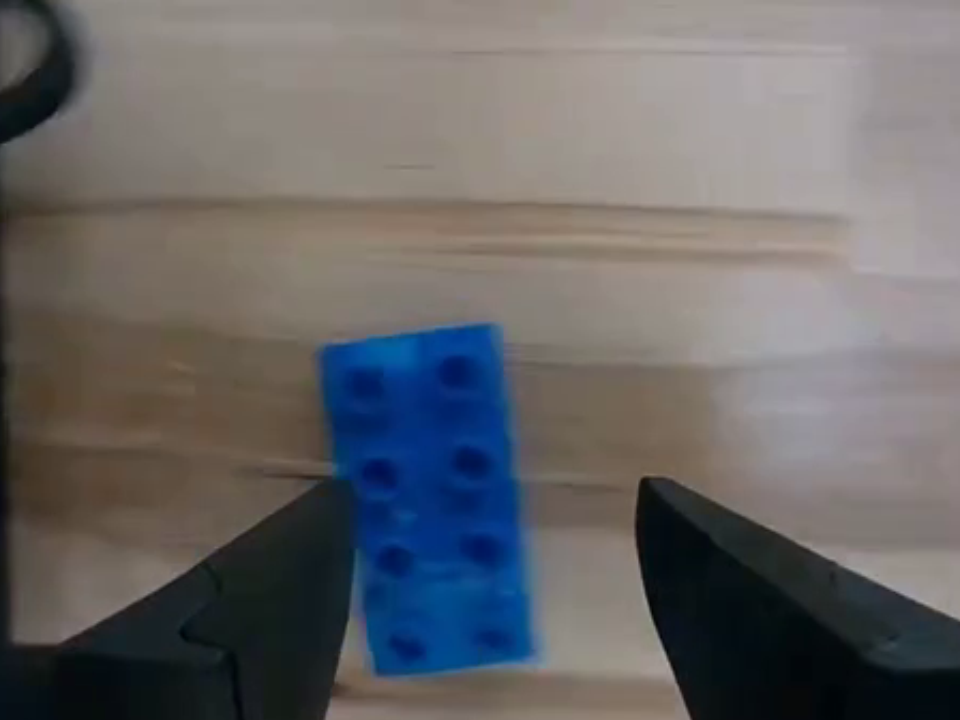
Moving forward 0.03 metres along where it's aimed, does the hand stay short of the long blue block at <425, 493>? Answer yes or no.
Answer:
No
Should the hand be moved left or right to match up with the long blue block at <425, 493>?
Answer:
Pretty sure it's left.
